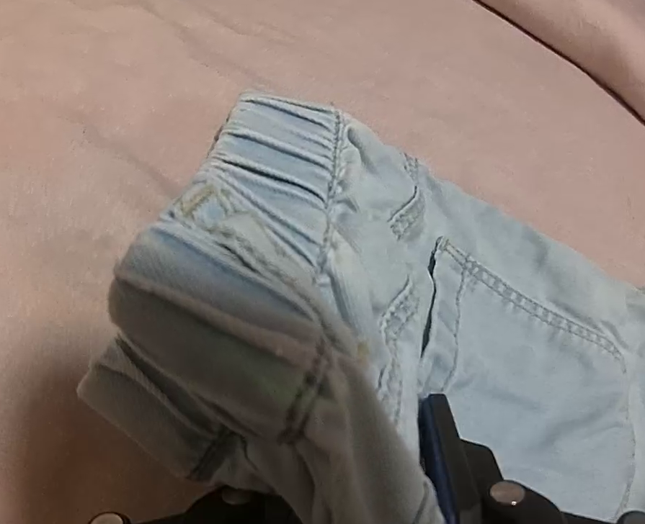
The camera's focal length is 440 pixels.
Question: Do you have the bed in sight? Answer yes or no.
Answer: Yes

Question: Range to the spot at x=76, y=104?
Answer: 0.155 m

